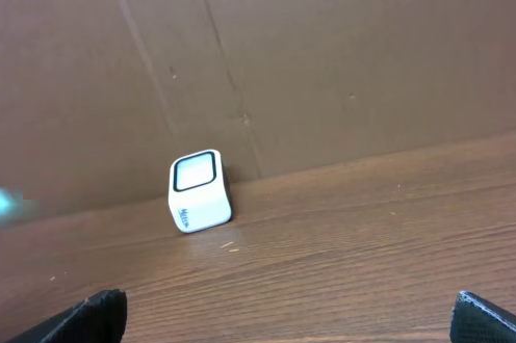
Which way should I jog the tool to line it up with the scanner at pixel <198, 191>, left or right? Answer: left
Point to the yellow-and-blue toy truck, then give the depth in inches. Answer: not in this picture
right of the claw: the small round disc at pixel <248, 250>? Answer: not found
